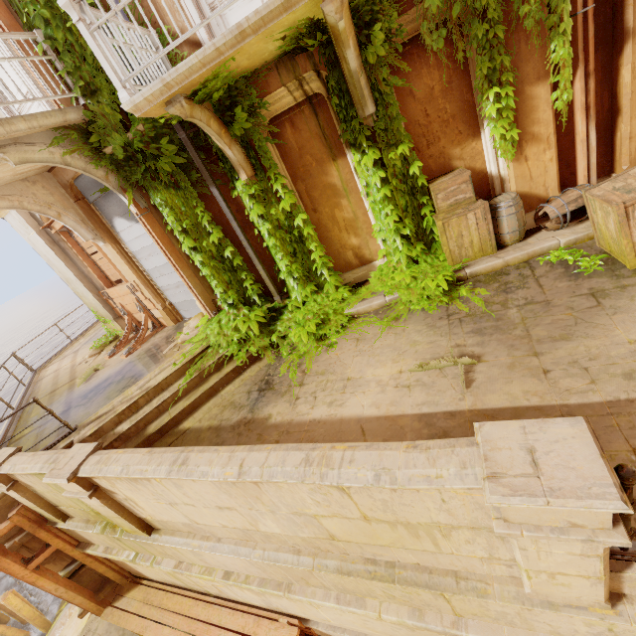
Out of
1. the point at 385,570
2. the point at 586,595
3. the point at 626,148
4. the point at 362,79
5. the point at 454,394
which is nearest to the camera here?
the point at 586,595

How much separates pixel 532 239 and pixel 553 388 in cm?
334

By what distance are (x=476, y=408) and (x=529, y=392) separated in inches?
22.9

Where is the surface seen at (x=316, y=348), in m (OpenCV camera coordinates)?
(-0.03, 0.56, 5.85)

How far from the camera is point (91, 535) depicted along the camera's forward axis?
562 cm

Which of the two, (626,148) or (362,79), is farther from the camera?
(626,148)

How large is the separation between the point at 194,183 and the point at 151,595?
836 cm

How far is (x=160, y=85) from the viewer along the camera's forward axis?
4004mm

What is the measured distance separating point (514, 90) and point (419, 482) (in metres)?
5.93

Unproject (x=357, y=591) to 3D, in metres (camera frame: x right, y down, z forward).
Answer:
(0.44, 3.07, 3.56)

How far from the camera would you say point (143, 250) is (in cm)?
809

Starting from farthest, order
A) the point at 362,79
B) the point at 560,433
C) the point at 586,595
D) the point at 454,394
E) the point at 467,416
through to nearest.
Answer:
the point at 362,79
the point at 454,394
the point at 467,416
the point at 586,595
the point at 560,433

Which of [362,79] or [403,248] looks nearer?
[362,79]

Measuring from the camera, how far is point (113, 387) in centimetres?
745

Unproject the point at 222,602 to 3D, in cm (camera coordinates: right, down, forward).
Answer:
(-172, 511, 571)

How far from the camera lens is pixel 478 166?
5840 mm

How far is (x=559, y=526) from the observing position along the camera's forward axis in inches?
72.6

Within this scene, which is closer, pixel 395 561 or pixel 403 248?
pixel 395 561

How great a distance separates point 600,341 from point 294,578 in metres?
4.60

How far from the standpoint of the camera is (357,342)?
5664mm

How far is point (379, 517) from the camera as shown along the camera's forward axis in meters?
2.59

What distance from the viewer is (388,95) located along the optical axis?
518cm

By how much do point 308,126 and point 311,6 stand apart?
2086 millimetres
